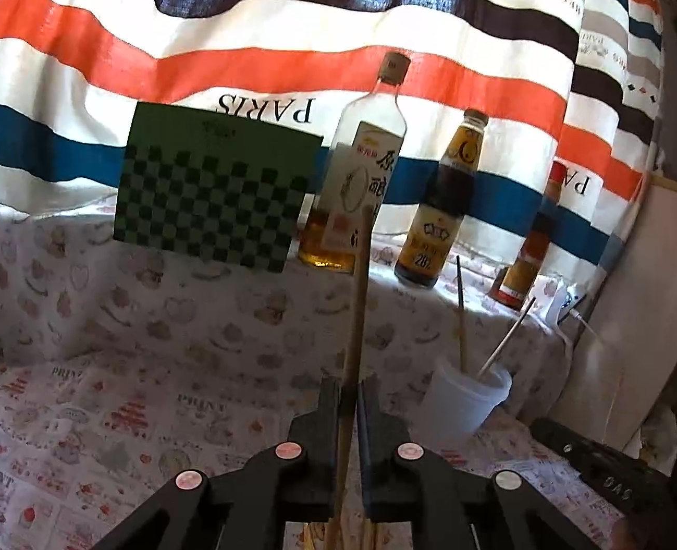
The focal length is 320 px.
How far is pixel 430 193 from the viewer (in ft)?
1.240

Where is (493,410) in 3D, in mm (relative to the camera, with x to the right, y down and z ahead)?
(249, 212, 436)

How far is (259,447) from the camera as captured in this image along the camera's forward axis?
0.854 ft

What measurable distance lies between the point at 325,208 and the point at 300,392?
21.2cm

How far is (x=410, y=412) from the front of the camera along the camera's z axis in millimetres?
384

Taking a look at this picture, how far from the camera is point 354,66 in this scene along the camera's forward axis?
31.9 centimetres

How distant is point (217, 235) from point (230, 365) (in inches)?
6.11

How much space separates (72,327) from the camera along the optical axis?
27.1cm

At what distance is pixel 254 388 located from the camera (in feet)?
1.121

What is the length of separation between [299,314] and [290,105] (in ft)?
0.803

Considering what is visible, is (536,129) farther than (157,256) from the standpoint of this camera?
Yes

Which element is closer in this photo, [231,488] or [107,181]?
[231,488]

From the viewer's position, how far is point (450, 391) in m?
0.308

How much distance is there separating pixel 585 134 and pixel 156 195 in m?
0.587

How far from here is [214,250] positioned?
277 mm

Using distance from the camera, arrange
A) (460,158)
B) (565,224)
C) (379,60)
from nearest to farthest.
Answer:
(379,60)
(460,158)
(565,224)

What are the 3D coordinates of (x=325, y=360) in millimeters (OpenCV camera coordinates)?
(-15, 99, 362)
